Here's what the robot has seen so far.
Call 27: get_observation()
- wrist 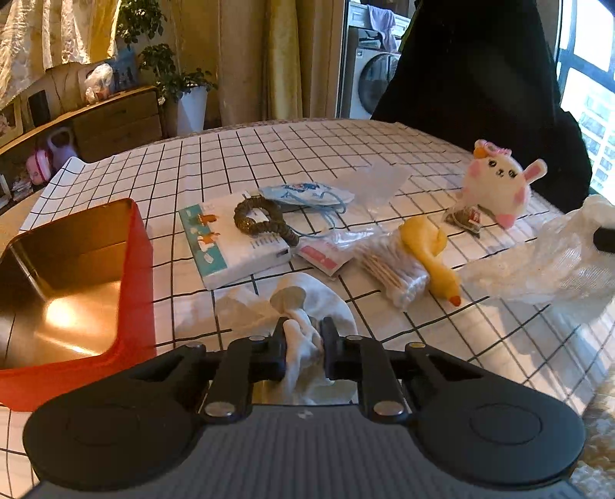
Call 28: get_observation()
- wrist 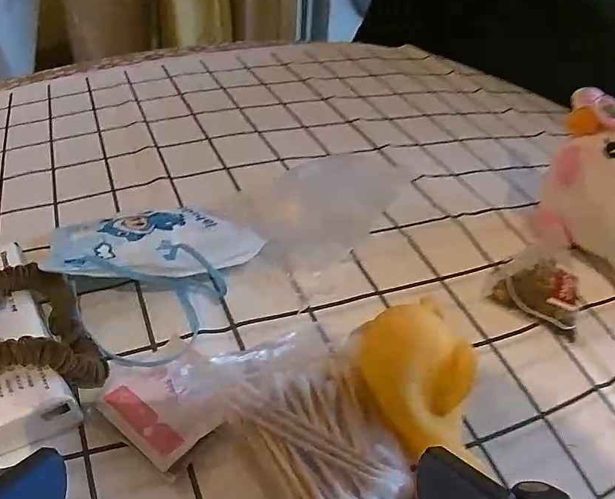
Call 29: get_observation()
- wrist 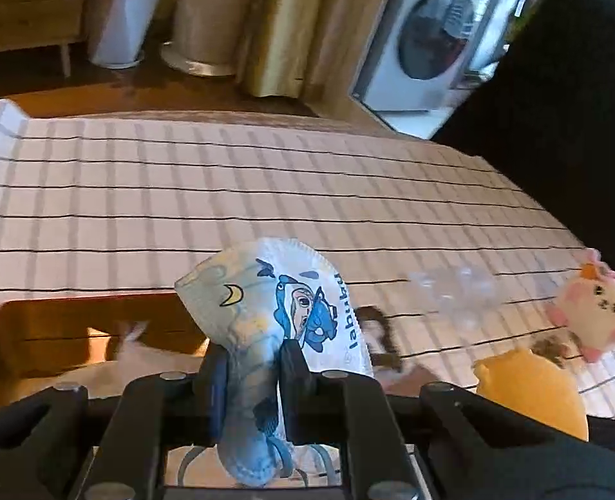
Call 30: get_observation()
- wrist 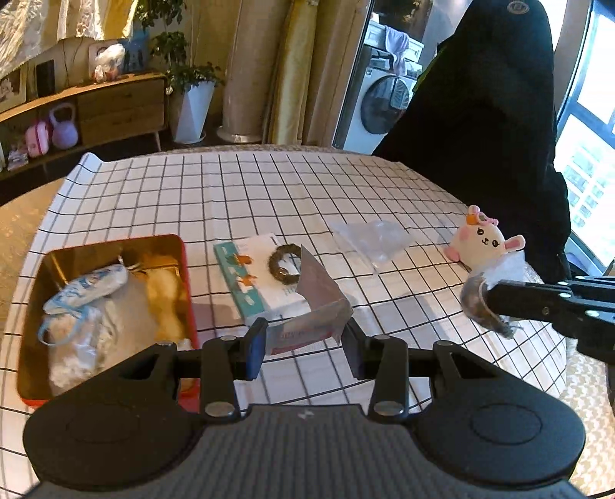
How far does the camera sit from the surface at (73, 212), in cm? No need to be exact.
37 centimetres
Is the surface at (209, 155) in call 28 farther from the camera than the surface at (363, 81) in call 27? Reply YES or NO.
NO
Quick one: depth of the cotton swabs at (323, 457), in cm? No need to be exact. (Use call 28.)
18 centimetres
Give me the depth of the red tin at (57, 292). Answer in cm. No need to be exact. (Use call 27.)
23 centimetres
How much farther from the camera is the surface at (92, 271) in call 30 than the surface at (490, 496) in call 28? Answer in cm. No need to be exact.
18 centimetres
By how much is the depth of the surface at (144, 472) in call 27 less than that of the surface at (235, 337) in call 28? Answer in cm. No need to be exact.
22 centimetres
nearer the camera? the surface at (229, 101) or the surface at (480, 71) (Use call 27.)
the surface at (480, 71)
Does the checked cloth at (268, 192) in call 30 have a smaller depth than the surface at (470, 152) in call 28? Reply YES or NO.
NO
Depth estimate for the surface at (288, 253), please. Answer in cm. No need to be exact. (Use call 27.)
27 centimetres
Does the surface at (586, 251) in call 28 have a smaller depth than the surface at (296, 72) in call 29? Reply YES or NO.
YES
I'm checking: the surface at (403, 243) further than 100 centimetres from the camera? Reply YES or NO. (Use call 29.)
NO
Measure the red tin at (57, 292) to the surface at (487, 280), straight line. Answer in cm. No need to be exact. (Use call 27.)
45 centimetres
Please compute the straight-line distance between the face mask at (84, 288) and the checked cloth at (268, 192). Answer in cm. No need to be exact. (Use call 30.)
35 centimetres
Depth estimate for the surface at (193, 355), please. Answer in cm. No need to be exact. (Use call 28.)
23 centimetres
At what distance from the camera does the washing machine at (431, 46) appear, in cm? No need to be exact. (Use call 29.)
199 centimetres
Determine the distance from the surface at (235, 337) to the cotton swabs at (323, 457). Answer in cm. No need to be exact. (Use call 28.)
9 centimetres
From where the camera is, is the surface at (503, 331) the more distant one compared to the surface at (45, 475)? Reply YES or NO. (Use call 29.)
YES
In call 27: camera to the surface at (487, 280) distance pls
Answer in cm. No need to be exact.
23 centimetres
